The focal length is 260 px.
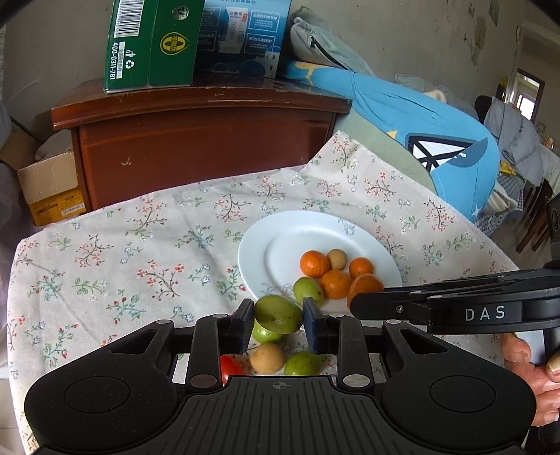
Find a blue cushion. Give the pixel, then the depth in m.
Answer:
[438,140], 0.335 m

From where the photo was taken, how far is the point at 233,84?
340 millimetres

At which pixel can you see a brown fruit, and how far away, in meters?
(268, 357), 0.200 meters

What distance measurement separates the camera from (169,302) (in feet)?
0.800

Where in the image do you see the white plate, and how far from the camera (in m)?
[280, 245], 0.334 m

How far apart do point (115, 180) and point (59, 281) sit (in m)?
0.160

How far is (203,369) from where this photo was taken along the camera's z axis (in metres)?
0.065

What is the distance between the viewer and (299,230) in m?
0.365

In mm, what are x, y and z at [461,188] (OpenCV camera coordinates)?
(277, -82, 324)

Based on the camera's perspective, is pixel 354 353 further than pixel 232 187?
No

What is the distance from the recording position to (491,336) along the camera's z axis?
265 millimetres

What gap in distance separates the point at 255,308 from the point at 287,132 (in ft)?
1.197

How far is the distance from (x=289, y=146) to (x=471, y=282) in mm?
384

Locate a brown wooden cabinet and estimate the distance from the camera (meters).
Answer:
[203,140], 0.354 meters

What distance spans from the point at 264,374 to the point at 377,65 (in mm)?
1172

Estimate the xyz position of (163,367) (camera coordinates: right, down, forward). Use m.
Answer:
(-0.038, 0.041, 0.072)

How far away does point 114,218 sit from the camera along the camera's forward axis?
31.0 centimetres

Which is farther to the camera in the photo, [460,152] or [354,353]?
[460,152]

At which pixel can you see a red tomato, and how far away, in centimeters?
[230, 368], 19.4 centimeters

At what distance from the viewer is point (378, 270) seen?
1.075ft

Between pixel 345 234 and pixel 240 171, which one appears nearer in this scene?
pixel 345 234

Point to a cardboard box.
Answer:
(49, 186)

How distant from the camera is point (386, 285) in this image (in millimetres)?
306
